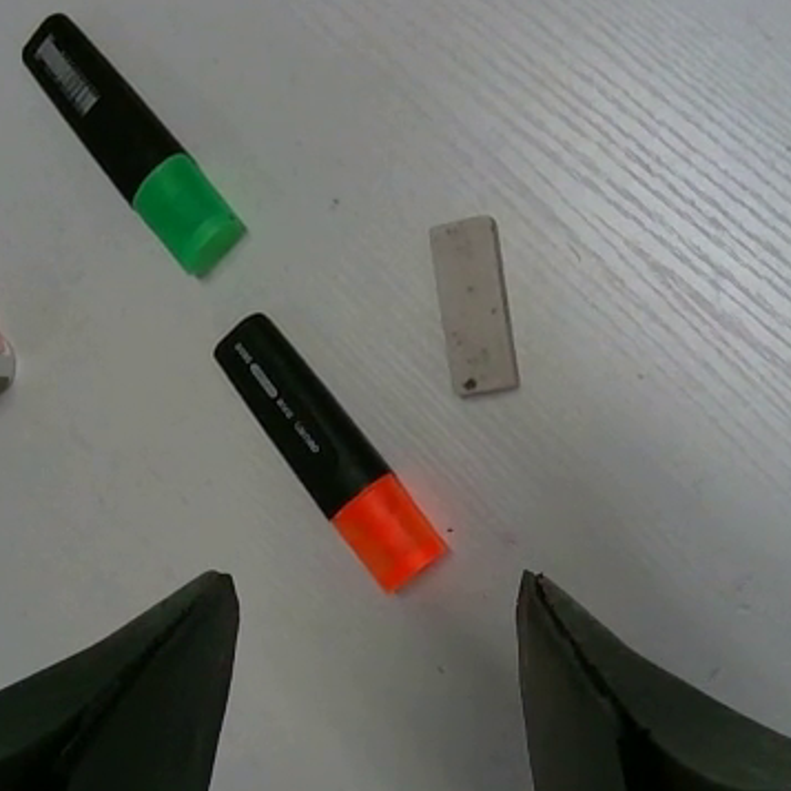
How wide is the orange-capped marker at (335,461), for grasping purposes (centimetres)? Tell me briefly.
The orange-capped marker at (335,461) is approximately 2.6 cm in width.
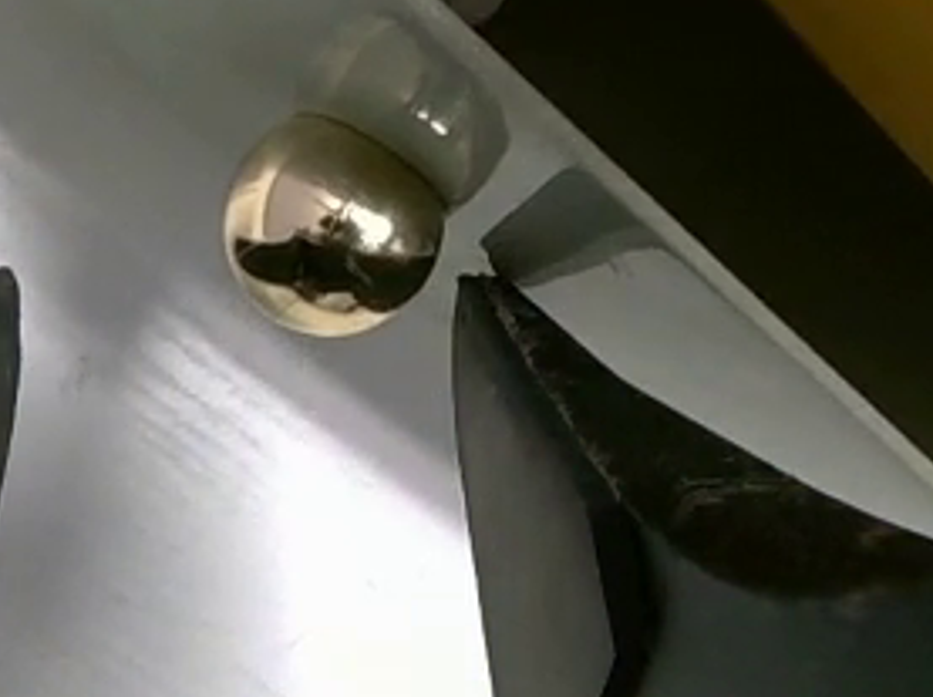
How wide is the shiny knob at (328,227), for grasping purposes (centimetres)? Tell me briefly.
The shiny knob at (328,227) is approximately 2.1 cm in width.
